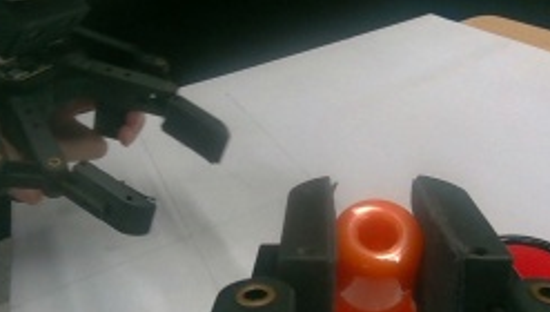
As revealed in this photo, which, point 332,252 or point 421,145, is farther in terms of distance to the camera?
point 421,145

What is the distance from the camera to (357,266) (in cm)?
8.8

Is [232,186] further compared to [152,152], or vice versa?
[152,152]

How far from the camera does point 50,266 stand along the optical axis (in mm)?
314

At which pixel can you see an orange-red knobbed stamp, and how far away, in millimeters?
(375, 277), 88 millimeters

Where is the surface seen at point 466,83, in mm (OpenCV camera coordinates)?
(176, -67, 433)

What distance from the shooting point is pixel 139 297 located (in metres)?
0.28

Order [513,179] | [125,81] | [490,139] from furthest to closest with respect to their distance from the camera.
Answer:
[490,139]
[513,179]
[125,81]

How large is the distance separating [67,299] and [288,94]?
26.9 cm

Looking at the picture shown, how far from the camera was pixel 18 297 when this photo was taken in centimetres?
29.4

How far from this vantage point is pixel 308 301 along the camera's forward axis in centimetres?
7.3

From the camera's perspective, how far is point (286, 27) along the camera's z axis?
0.73 metres

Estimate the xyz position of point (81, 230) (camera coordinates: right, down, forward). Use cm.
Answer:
(-12.9, 5.1, 34.1)

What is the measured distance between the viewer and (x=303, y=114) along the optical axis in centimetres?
43.2

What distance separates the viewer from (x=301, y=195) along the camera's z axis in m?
0.10

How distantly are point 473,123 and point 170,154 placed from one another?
0.808 ft

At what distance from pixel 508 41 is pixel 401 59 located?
0.12 meters

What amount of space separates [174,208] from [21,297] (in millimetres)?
104
